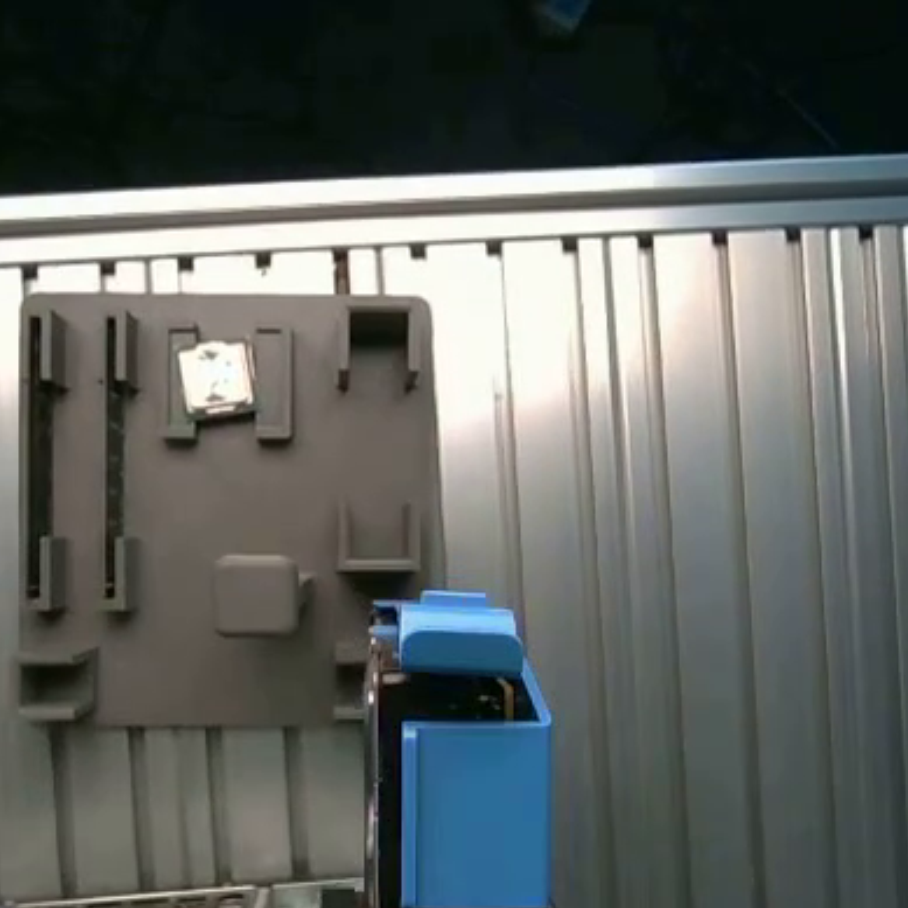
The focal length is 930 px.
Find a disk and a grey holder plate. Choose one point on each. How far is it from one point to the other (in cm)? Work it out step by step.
Disk: pixel (477, 808), depth ≈ 12.1 cm
Grey holder plate: pixel (232, 512), depth ≈ 46.7 cm
Offset in the image plane ≈ 11.1 cm
Depth offset = 46.7 − 12.1 = 34.6 cm
Distance = √(offset in the image plane² + depth offset²) = √(11.1² + 34.6²) = 36.3 cm
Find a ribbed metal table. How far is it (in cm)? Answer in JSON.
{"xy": [811, 582], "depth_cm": 48.6}
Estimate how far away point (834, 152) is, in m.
1.35
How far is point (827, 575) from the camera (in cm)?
48.6
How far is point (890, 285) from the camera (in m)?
0.49
